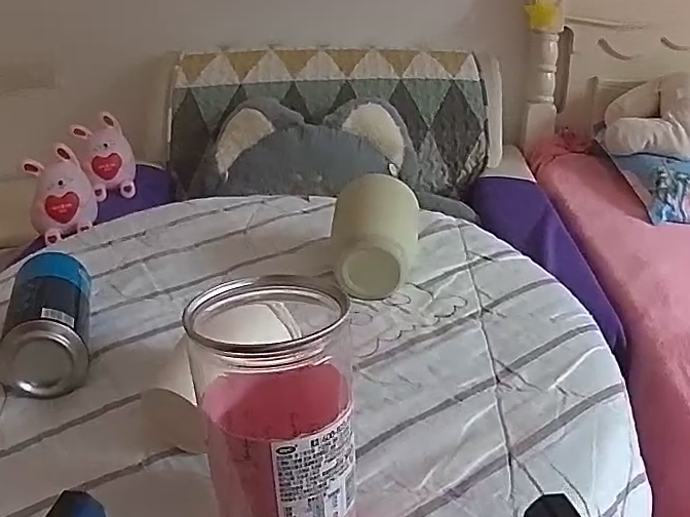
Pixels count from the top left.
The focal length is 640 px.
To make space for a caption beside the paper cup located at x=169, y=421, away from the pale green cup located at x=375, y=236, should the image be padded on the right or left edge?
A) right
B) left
B)
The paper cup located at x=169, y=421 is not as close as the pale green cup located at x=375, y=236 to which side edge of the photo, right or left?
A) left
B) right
B)
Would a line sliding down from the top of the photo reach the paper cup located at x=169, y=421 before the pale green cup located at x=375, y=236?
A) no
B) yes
A)
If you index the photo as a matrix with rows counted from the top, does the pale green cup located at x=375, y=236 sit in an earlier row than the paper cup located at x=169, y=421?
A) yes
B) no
A)
